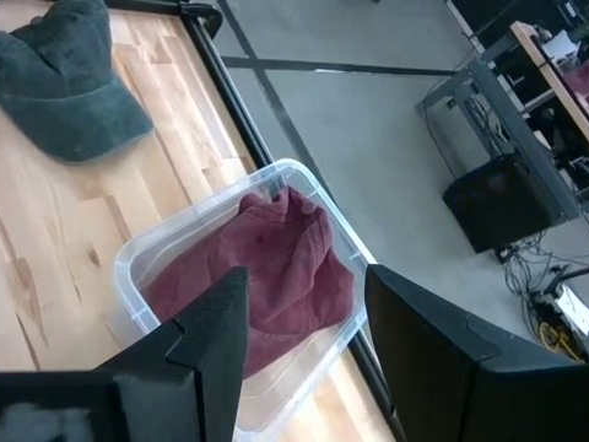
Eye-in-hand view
Does moving the loose green hat at <59, 85> to the image centre require decreasing its x-coordinate?
Answer:
no
Should someone who says the loose green hat at <59, 85> appears right of the gripper in the wrist camera view be corrected?
Answer:
yes
Printing this photo line by line beginning at the top, would the maroon hat at <260, 276> start printing earlier than the loose green hat at <59, 85>?
Answer:
no
